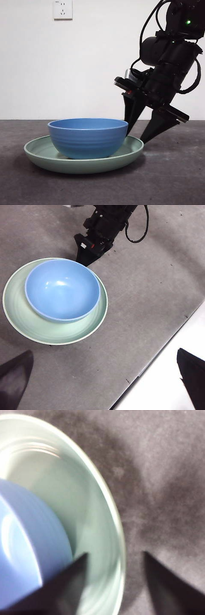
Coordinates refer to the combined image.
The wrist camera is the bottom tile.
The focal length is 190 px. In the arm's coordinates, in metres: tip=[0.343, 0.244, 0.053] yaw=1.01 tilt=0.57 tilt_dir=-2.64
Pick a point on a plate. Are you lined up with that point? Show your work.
Plate: at (90, 508)
Spot straight below the gripper: (119, 556)
Gap right in the image ≈ -0.021 m
Gap up in the image ≈ 0.030 m
Image right, in the arm's axes = (cos(yaw), sin(yaw)) = (cos(1.01), sin(1.01)) = (0.532, 0.847)
Image up, in the arm's axes = (-sin(yaw), cos(yaw)) = (-0.847, 0.532)
Move = gap right * image right + gap up * image up = -0.021 * (0.532, 0.847) + 0.030 * (-0.847, 0.532) = (-0.037, -0.002) m
Target = tip + move = (0.343, 0.244) + (-0.037, -0.002) = (0.306, 0.242) m
Length of the move = sqrt((-0.037)^2 + (-0.002)^2) = 0.037 m
Lined up (within 0.02 m)? 0.037 >= 0.02, so no
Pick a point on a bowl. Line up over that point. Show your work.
Bowl: at (8, 538)
Spot straight below the gripper: (119, 556)
Gap right in the image ≈ -0.088 m
Gap up in the image ≈ 0.004 m
Image right, in the arm's axes = (cos(yaw), sin(yaw)) = (cos(1.01), sin(1.01)) = (0.532, 0.847)
Image up, in the arm's axes = (-sin(yaw), cos(yaw)) = (-0.847, 0.532)
Move = gap right * image right + gap up * image up = -0.088 * (0.532, 0.847) + 0.004 * (-0.847, 0.532) = (-0.050, -0.072) m
Target = tip + move = (0.343, 0.244) + (-0.050, -0.072) = (0.293, 0.172) m
Length of the move = sqrt((-0.050)^2 + (-0.072)^2) = 0.088 m
Lined up already (within 0.02 m)? 0.088 >= 0.02, so no
